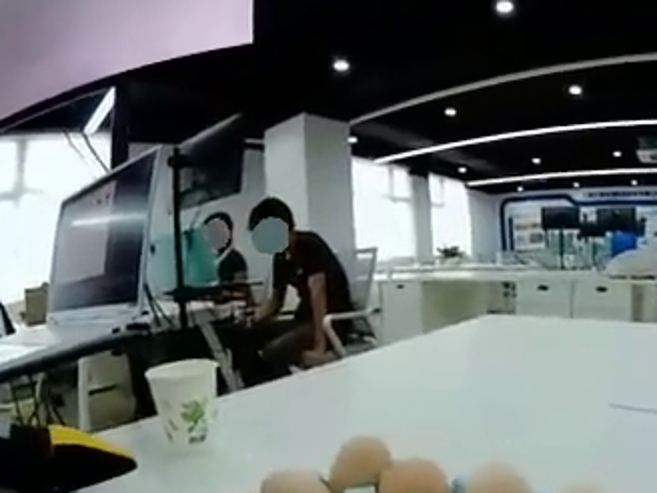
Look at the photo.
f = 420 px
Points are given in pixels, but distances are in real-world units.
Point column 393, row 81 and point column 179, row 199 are 3.15 m apart.
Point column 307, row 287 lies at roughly 2.07 m from the camera.
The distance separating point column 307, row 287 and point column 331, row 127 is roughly 3.18 m.
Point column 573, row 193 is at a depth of 5.43 m.
